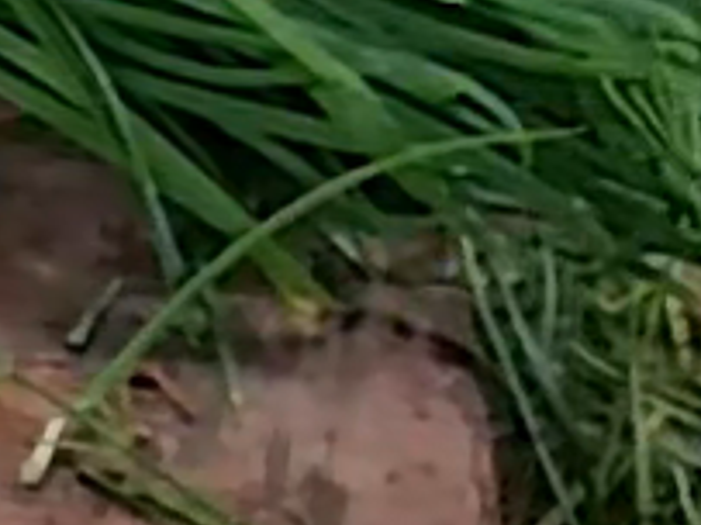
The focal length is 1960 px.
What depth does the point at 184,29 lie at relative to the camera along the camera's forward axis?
0.616m

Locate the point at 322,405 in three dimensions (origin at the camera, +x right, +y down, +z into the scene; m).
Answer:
(-0.008, 0.043, 0.592)

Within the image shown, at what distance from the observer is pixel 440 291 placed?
61.8 centimetres

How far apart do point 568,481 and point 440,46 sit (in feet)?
0.779

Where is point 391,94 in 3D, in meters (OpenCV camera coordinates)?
(0.013, -0.052, 0.620)

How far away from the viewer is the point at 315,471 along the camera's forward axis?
0.577 meters

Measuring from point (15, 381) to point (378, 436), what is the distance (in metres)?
0.108

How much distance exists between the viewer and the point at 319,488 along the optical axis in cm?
57.3

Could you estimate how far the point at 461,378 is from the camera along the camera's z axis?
603mm

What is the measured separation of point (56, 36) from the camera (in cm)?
59.3

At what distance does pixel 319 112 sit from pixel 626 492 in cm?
26.7

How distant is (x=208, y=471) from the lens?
570mm

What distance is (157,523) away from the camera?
56.0 centimetres

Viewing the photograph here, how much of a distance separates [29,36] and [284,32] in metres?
0.079

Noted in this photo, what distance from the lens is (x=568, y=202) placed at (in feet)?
2.096

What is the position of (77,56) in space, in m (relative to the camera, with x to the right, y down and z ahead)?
(-0.083, -0.063, 0.595)
